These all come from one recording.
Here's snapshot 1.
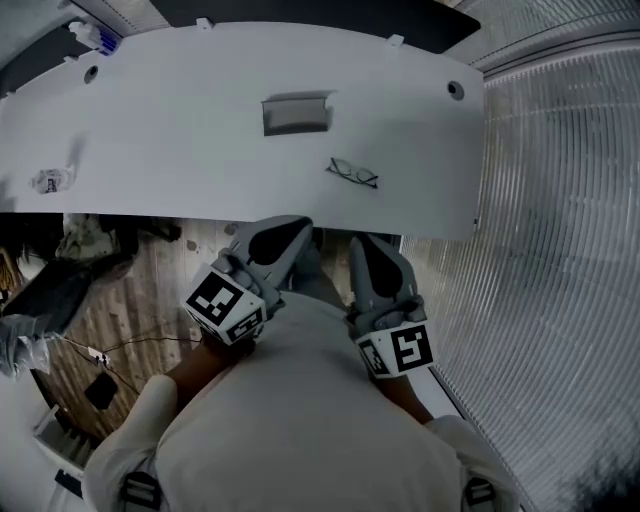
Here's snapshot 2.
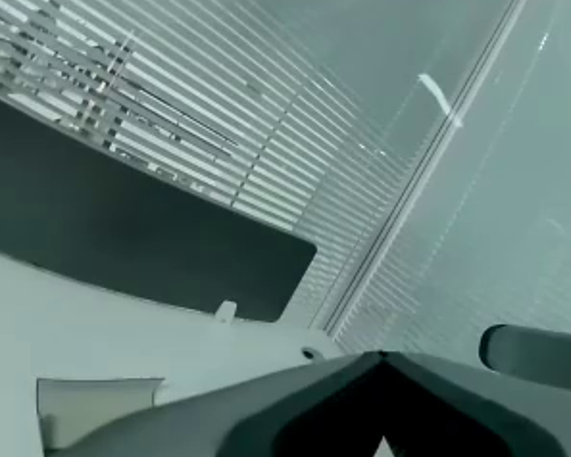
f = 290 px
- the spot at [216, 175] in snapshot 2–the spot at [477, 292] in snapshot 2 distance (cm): 64.1
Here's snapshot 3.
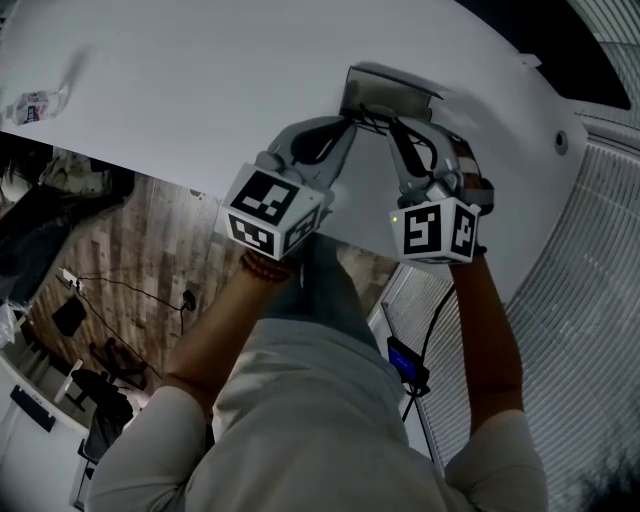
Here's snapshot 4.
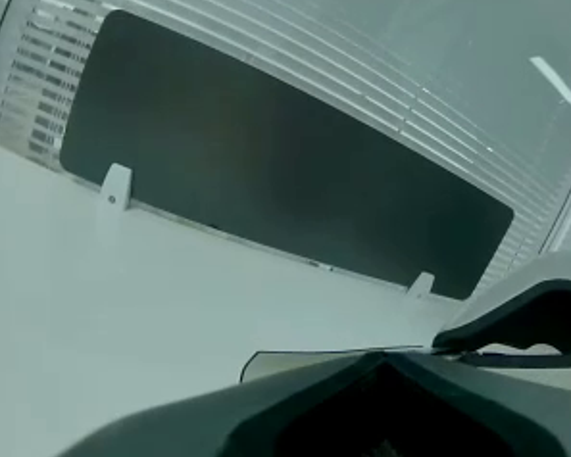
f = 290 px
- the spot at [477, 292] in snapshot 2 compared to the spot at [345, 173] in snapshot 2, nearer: spot at [477, 292] in snapshot 2
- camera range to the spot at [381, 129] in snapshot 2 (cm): 70.4
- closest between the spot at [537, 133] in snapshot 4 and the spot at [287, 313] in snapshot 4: spot at [287, 313] in snapshot 4
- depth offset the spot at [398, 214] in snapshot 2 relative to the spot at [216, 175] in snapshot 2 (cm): 21.4
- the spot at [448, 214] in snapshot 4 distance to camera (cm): 45.5
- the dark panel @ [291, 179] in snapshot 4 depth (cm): 42.1
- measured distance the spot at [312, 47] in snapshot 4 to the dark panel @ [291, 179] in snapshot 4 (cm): 20.6
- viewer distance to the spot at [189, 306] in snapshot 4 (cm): 30.0
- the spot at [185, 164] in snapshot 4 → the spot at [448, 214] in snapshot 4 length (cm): 43.1
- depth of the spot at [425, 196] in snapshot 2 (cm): 78.1
